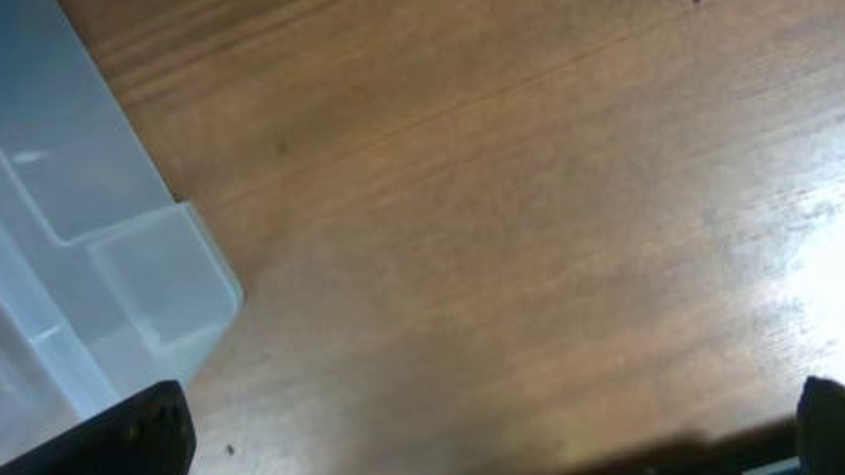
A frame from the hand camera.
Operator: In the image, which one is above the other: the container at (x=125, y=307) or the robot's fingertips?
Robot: the container at (x=125, y=307)
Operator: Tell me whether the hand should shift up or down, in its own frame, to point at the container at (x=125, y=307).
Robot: down
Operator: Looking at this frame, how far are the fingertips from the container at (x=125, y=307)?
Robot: ~12.3 in
